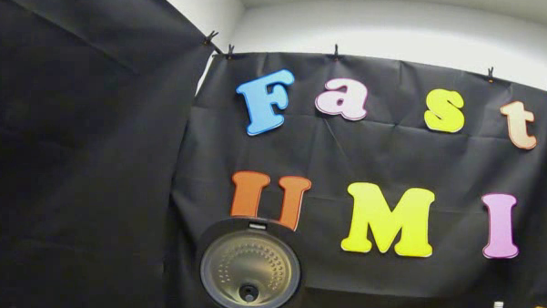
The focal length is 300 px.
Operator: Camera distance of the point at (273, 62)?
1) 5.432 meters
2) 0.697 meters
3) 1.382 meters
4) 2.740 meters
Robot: 3) 1.382 meters
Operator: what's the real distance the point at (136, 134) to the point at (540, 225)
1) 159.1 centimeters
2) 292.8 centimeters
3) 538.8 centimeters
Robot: 1) 159.1 centimeters
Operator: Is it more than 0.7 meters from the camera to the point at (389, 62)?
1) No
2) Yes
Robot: 2) Yes
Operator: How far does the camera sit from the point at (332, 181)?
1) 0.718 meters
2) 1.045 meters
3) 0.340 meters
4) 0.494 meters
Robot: 2) 1.045 meters
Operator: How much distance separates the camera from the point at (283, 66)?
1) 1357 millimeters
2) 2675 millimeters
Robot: 1) 1357 millimeters
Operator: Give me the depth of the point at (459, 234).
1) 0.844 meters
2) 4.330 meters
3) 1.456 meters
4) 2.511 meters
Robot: 1) 0.844 meters
